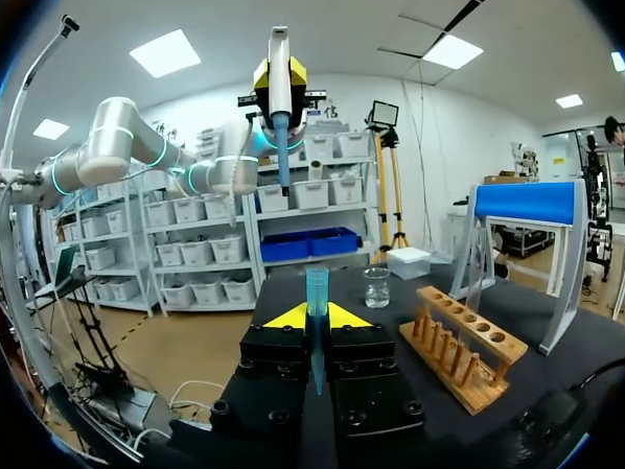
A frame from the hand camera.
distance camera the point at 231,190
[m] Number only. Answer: 0.410
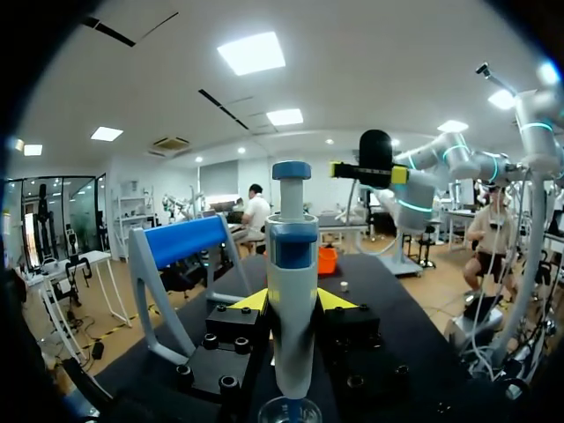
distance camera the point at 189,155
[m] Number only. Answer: 4.281
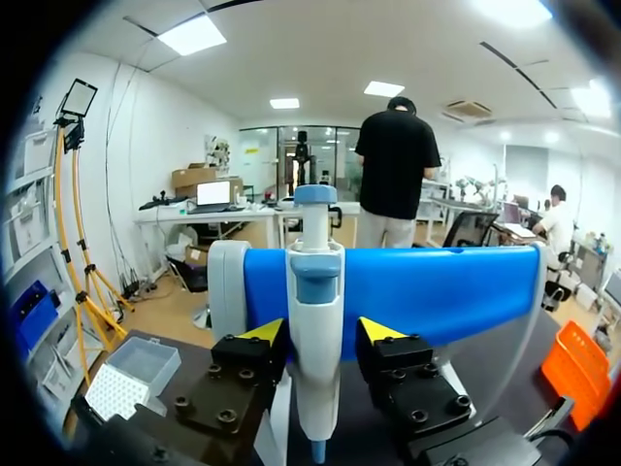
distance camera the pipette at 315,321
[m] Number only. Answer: 0.076
